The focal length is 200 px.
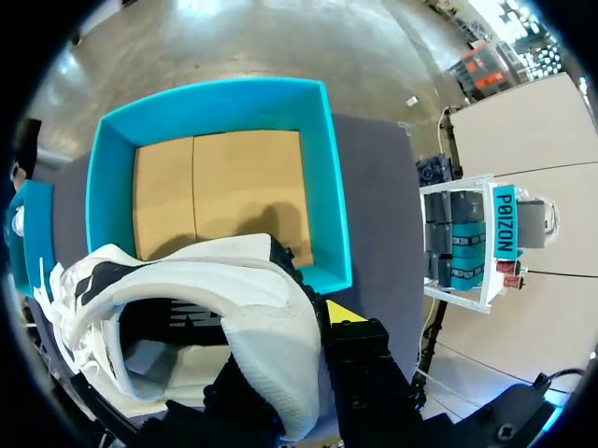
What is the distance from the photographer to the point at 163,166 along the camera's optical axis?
281 millimetres

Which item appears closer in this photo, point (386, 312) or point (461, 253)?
point (386, 312)

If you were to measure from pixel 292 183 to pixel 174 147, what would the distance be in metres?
0.251

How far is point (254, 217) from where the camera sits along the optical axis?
13.39 inches

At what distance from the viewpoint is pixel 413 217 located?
46.0 centimetres

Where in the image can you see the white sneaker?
[216, 299]

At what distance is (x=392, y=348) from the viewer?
447 millimetres

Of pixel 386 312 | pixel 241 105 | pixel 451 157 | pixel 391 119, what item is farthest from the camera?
pixel 451 157

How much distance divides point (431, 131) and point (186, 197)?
2211mm

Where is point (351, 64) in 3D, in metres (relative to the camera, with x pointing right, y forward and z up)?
(0.369, 1.329, 1.537)

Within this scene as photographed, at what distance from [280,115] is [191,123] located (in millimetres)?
162

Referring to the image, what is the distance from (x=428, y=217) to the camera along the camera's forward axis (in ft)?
4.188

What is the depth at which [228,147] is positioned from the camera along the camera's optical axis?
1.053 feet

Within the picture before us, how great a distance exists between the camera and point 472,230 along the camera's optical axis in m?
0.962

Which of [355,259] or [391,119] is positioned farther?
[391,119]

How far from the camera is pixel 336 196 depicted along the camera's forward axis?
0.245 m

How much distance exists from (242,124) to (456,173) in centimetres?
169.2

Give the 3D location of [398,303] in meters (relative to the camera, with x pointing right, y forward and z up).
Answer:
(0.221, 0.445, -0.191)
